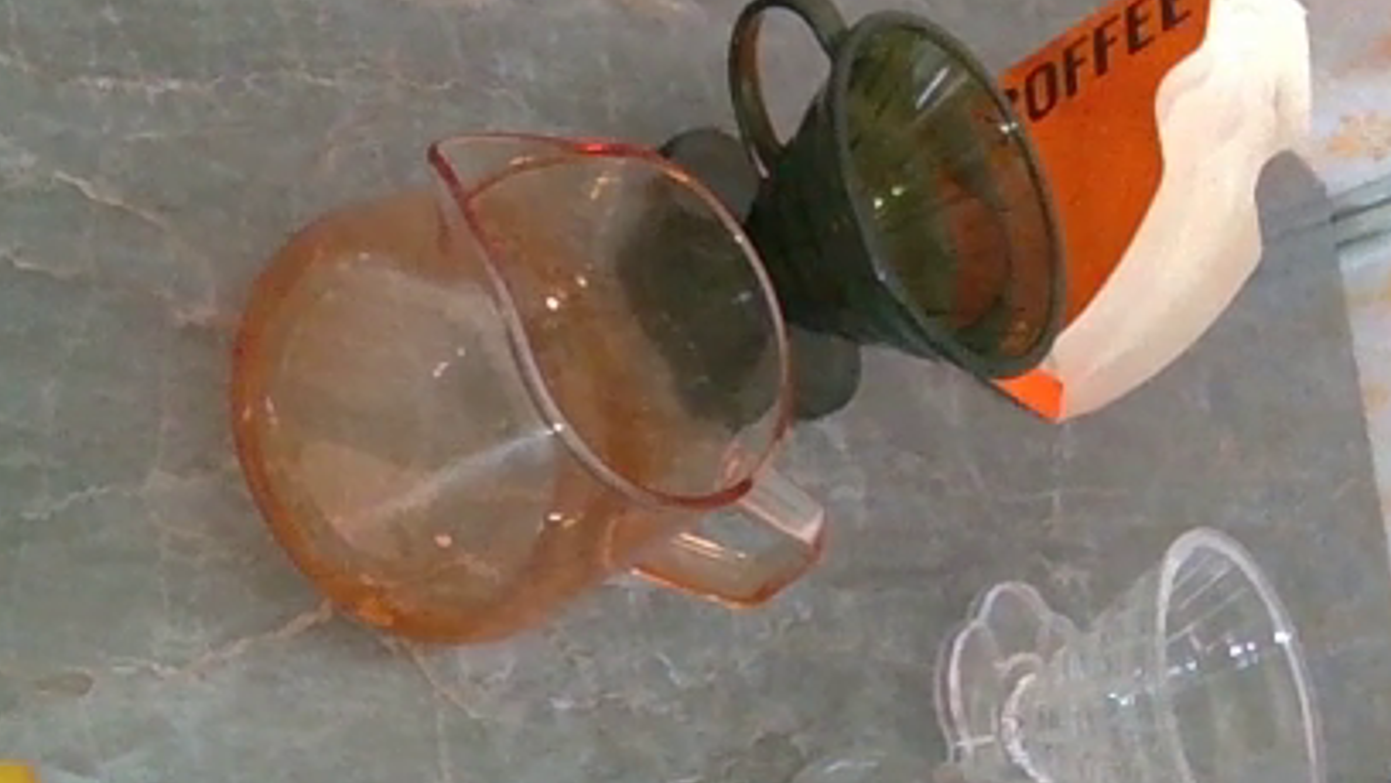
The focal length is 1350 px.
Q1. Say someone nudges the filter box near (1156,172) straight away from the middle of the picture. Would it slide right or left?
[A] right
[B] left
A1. A

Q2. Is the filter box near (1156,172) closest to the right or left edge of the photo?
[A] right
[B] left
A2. A

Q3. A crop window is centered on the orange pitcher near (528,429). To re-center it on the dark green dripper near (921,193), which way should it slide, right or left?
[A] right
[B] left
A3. A

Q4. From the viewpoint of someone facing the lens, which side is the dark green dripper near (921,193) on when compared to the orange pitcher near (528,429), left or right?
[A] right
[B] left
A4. B

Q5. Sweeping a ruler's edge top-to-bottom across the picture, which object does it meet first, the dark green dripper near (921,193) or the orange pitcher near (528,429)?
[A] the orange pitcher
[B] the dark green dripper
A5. B

